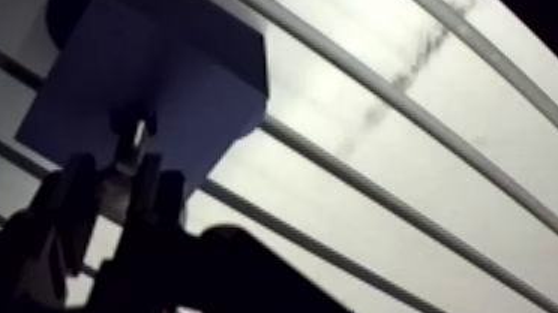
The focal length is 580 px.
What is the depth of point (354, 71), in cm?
28.6
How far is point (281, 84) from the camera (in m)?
0.285
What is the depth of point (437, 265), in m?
0.336
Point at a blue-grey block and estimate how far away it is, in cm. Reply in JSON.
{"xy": [161, 54], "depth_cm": 20.6}
